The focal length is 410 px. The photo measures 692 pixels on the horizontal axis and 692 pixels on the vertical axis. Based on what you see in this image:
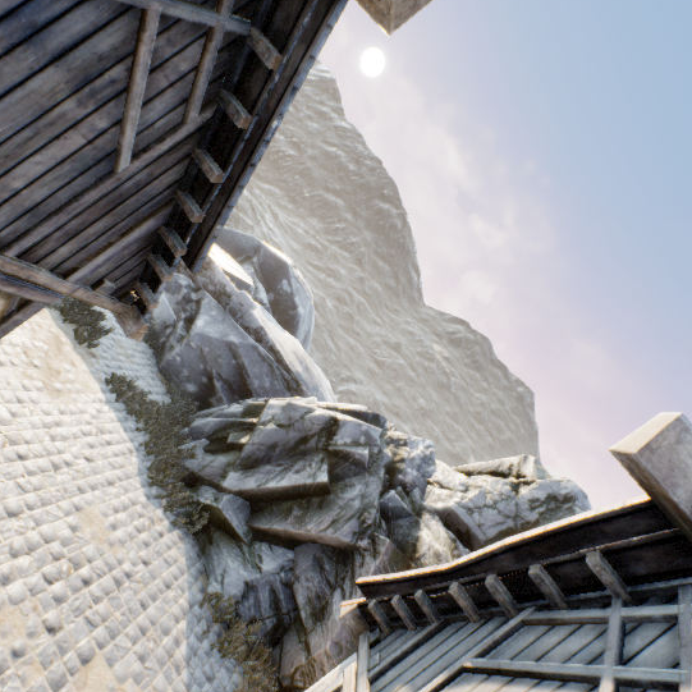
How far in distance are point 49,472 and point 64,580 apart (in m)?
1.62

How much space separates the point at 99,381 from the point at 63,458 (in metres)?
2.66

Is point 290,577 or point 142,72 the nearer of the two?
point 142,72

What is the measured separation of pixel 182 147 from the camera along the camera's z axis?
2918 mm

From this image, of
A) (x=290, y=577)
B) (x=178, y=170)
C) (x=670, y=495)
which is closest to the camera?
(x=670, y=495)

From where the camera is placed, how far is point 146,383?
10832 mm

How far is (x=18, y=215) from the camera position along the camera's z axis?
8.38 ft

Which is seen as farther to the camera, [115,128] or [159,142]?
[159,142]

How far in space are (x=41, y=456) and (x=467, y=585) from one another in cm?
630

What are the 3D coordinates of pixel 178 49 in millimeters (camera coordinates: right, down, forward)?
(-986, -1739, 2295)

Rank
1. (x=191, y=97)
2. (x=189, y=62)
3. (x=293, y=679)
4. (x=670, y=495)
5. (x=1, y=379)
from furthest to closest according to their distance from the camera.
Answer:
(x=293, y=679)
(x=1, y=379)
(x=191, y=97)
(x=189, y=62)
(x=670, y=495)

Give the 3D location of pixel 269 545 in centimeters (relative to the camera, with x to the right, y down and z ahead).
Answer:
(-165, 421, 883)

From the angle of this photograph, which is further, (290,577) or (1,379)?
(290,577)

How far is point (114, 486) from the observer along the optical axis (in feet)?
23.8

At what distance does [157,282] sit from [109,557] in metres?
4.77

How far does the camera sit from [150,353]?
12.3m

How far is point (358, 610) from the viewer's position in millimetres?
4420

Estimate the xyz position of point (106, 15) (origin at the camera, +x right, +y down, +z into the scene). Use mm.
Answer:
(-1195, -1645, 1935)

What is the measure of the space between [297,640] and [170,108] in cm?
892

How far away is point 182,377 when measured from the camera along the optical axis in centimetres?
1230

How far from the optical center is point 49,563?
5272 millimetres

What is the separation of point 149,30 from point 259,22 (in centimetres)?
69

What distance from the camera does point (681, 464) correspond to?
2.26 metres
